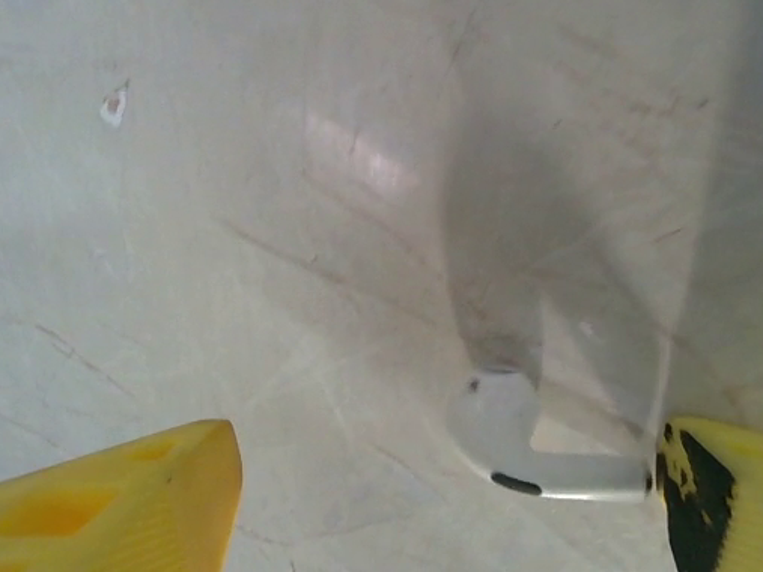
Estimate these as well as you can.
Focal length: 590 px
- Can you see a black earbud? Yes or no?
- No
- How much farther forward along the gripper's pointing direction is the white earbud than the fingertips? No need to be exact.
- 0.01 m
